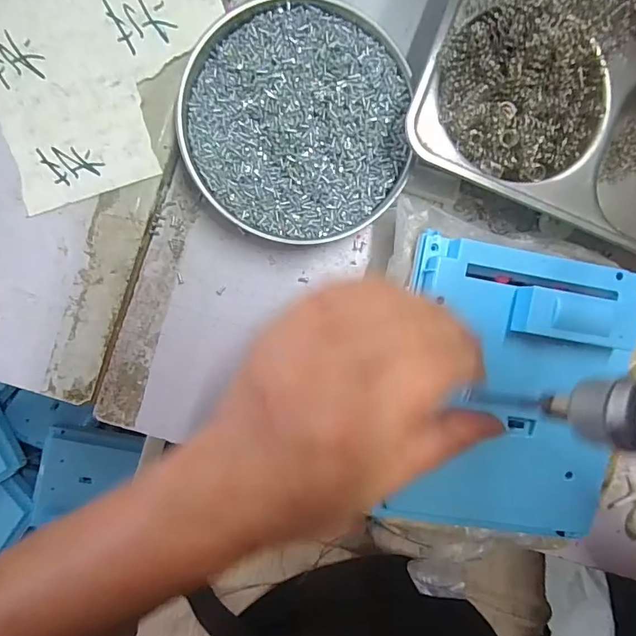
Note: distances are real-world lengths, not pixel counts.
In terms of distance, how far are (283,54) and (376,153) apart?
0.256 ft

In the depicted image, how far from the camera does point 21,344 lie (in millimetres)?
264

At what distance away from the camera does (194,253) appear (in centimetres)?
28.0

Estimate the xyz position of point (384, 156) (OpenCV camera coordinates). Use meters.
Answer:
(0.040, -0.098, 0.274)

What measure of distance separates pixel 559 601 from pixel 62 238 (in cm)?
76.6

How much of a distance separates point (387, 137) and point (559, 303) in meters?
0.137

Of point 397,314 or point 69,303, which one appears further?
point 69,303

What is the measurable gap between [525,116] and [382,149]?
8.1 cm

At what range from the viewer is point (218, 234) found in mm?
282

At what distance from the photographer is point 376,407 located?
0.463 ft

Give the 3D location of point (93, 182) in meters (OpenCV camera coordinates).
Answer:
(-0.133, -0.080, 0.263)

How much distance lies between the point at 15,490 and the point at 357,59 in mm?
729

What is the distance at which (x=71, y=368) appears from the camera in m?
0.267

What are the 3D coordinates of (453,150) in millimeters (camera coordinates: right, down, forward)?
(76, -94, 252)

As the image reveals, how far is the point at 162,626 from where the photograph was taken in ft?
1.190

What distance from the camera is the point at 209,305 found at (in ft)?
0.923

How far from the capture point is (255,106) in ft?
0.875

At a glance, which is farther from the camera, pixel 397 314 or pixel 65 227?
pixel 65 227

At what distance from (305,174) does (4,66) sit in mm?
182

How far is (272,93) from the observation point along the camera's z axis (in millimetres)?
266
